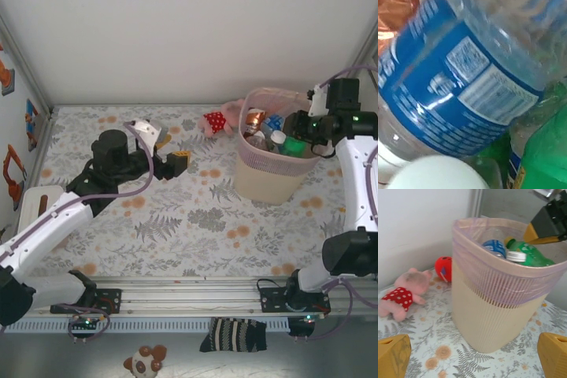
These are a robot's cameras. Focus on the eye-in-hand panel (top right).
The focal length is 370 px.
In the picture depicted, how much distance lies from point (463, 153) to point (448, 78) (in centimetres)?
3.4

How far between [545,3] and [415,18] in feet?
0.172

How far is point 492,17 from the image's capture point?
0.141m

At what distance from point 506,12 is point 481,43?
0.059 feet

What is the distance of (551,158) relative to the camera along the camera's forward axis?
112 millimetres

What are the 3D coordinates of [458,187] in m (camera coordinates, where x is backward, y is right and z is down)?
(-0.129, -0.005, 0.033)

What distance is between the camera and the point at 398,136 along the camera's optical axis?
153 mm

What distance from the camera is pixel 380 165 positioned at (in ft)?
0.538

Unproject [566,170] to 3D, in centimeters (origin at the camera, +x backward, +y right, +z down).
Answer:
(-10.7, 2.8, 2.2)

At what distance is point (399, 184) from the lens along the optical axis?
0.128 m

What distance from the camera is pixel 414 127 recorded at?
0.476 feet

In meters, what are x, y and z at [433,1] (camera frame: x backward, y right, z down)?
(-0.144, -0.015, -0.037)

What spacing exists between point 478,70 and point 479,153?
0.043 m

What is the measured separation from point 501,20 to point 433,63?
31mm

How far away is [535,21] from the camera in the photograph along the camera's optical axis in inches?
5.80

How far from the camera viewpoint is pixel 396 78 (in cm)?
14.7

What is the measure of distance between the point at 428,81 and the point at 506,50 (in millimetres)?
32

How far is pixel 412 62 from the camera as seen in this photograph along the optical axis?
14.4cm
